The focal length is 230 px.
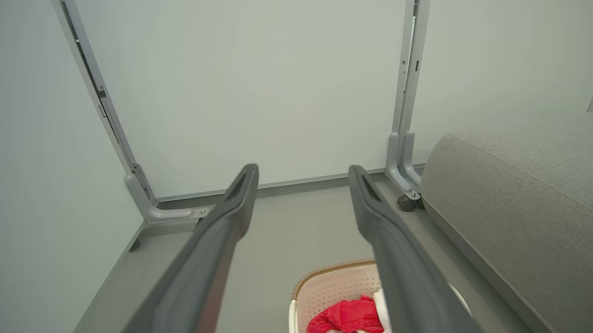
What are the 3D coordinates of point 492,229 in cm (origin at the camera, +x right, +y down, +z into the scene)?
(43.0, 15.5, 47.8)

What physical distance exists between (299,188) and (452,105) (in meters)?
0.701

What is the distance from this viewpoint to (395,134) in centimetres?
88.5

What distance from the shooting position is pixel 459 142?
0.595 meters

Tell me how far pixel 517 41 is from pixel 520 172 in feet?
2.239

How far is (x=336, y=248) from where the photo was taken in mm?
710

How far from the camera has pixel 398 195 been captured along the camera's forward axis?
35.45 inches

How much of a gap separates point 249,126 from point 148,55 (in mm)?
366

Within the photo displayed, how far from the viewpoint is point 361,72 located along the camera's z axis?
77.1cm

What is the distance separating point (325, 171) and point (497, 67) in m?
0.762

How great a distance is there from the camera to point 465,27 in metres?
0.747

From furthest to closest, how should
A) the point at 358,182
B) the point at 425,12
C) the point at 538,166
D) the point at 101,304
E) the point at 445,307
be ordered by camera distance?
the point at 425,12 > the point at 101,304 > the point at 538,166 > the point at 358,182 > the point at 445,307

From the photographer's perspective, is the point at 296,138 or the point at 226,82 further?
the point at 296,138

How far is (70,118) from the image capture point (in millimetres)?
511

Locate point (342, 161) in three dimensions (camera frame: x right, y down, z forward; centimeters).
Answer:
(19.1, 1.2, 91.9)

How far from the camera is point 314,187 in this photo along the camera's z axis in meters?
1.004

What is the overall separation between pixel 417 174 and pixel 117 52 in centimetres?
110.2

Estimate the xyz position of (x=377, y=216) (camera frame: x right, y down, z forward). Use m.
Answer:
(0.029, 0.020, 0.079)

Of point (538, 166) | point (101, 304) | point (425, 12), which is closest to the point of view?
point (538, 166)

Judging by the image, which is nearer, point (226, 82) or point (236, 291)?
point (236, 291)

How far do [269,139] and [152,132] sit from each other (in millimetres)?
397

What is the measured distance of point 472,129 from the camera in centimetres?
60.0

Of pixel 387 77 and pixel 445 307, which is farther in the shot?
pixel 387 77
